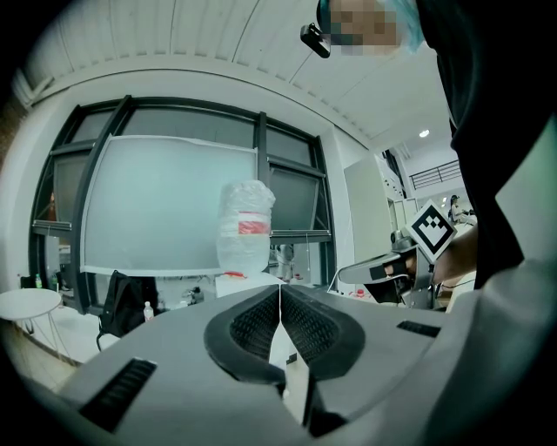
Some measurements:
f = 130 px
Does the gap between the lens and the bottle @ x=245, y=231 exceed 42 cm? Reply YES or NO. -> YES.
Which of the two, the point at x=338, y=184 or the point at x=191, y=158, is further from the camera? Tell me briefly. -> Farther: the point at x=338, y=184
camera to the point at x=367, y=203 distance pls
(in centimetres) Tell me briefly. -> That's 125.1 cm.
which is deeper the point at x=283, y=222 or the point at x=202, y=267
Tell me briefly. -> I think the point at x=283, y=222.
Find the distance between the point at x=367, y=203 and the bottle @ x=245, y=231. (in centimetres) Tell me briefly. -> It's about 130.5 cm.
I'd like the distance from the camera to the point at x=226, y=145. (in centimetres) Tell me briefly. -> The camera is 126.9 cm from the point at x=226, y=145.
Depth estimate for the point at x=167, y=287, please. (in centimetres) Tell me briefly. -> Approximately 93.0 cm.
